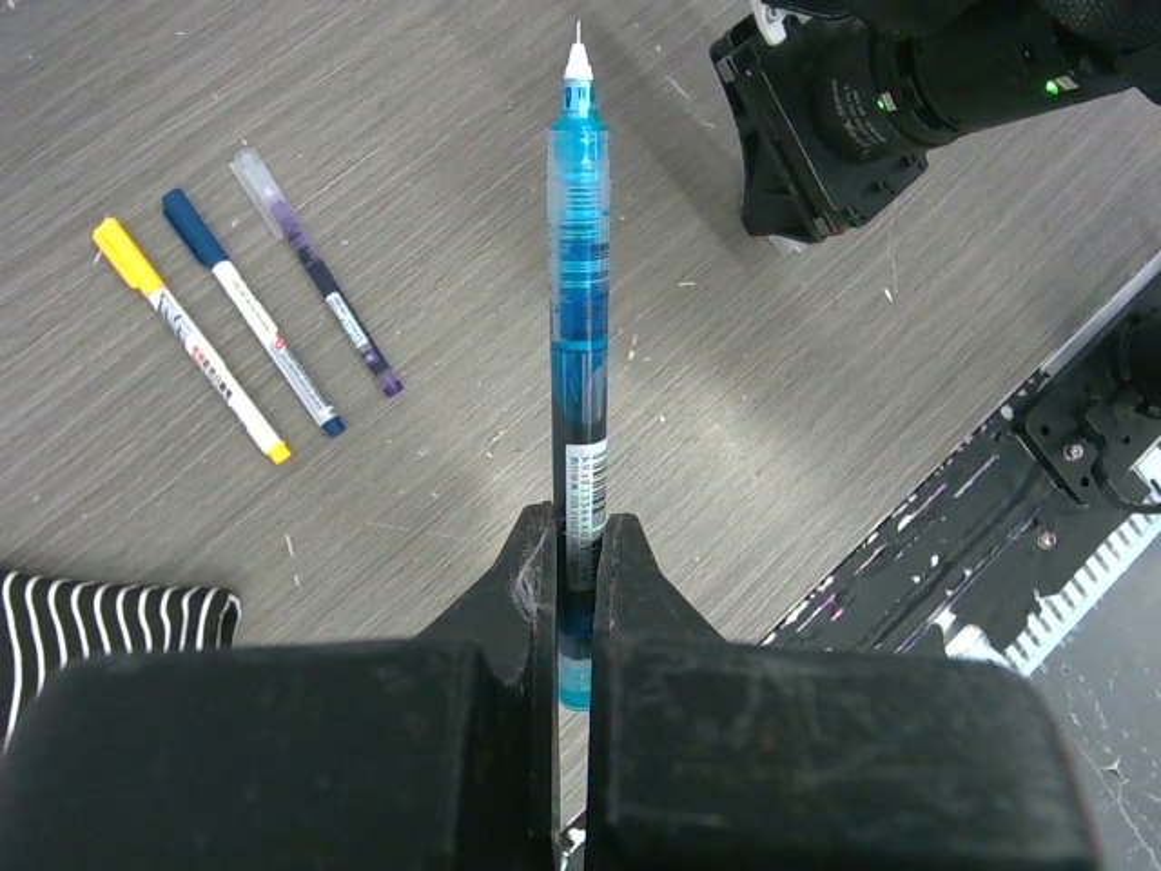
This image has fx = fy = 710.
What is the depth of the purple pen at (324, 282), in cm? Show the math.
Actual size ≈ 14.2 cm
Edges: (238, 153), (398, 393)
Size in pixels = sqrt((398 - 238)^2 + (393 - 153)^2) = 288 px
Depth = focal length * actual size / size in pixels = 710 * 14.2 / 288 = 35.0 cm
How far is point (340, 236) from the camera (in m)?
0.361
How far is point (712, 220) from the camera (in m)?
0.399
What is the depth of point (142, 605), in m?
0.314
